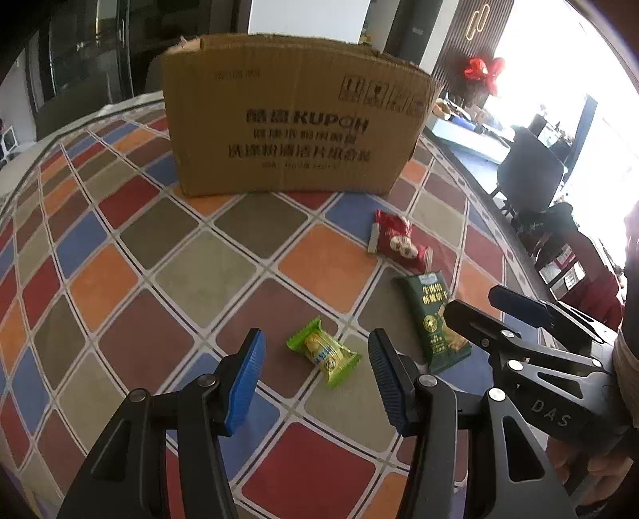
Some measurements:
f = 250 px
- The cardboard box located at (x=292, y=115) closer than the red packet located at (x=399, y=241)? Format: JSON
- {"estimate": true}
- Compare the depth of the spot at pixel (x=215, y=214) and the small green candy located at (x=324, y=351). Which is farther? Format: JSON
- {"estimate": "spot at pixel (x=215, y=214)"}
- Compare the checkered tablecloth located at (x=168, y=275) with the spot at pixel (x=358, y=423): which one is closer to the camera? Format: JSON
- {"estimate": "spot at pixel (x=358, y=423)"}
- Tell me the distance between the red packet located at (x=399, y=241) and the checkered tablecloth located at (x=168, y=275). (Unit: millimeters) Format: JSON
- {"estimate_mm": 200}
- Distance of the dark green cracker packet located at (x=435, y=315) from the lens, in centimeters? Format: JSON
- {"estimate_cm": 18.4}
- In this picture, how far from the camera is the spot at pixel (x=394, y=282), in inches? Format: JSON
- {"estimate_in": 8.2}
